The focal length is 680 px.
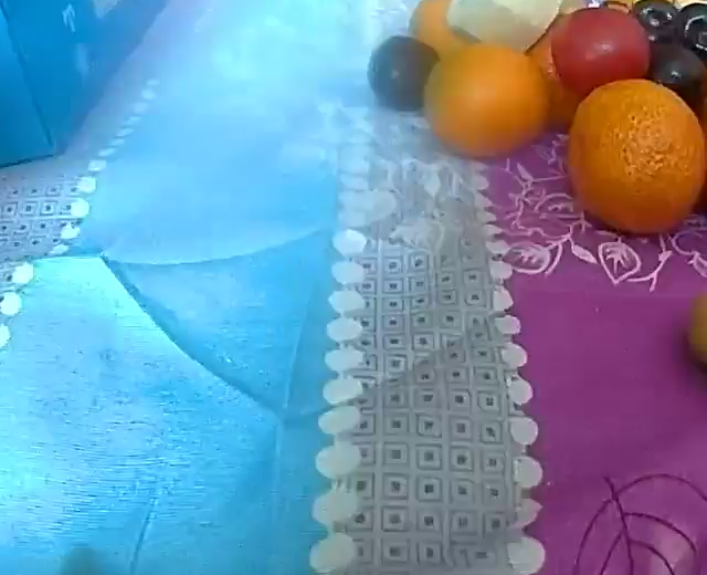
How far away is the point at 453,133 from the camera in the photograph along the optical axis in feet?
0.625

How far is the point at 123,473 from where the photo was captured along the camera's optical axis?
0.385 ft

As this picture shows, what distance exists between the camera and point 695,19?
8.17 inches

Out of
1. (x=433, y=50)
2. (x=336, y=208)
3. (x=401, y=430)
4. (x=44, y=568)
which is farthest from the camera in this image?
(x=433, y=50)

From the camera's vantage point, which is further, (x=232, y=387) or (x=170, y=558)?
(x=232, y=387)

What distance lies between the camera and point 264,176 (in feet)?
0.614

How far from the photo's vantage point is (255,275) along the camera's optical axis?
15.7cm

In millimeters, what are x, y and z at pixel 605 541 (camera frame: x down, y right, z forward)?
(42, 43, 103)

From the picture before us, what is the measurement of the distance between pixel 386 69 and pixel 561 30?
59 millimetres

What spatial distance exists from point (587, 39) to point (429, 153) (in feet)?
0.191

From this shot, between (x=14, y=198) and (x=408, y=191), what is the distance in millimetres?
115

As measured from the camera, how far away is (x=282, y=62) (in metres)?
0.245

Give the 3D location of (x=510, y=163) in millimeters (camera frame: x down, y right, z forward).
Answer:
(-37, 46, 194)

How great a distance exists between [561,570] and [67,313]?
116 mm

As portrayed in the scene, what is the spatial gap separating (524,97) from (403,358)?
9.2 cm

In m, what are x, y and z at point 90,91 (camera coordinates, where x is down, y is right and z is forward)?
(-0.073, -0.093, 0.223)

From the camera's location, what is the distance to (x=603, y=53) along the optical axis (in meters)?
0.175

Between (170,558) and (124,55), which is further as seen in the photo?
(124,55)

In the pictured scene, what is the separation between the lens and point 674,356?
0.141 meters

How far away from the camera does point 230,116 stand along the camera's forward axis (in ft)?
0.702

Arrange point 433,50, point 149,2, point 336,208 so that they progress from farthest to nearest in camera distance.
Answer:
point 149,2
point 433,50
point 336,208

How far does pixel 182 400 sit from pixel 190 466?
0.015 m
